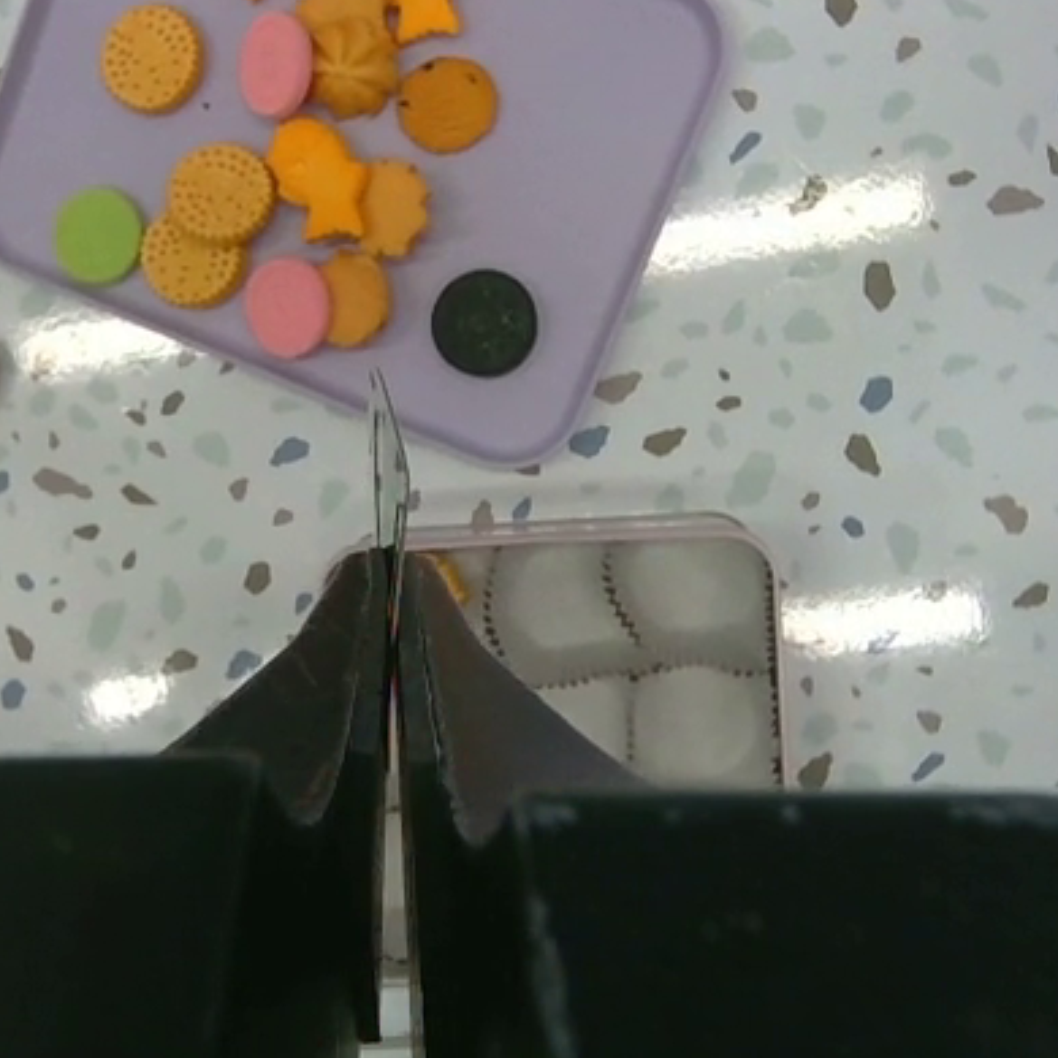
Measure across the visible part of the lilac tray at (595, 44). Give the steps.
Actual size ≈ 30.7 cm
Opposite edges: (29, 5), (648, 246)
Size in pixels = √((648 − 29)² + (246 − 5)²) = 664 px
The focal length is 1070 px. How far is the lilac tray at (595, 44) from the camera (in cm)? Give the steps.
Depth = focal length × actual size / size in pixels = 1070 × 30.7 / 664 = 49.5 cm
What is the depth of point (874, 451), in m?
0.45
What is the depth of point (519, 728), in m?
0.09
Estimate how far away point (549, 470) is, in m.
0.47
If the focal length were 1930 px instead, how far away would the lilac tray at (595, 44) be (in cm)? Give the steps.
Depth = focal length × actual size / size in pixels = 1930 × 30.7 / 664 = 89.2 cm
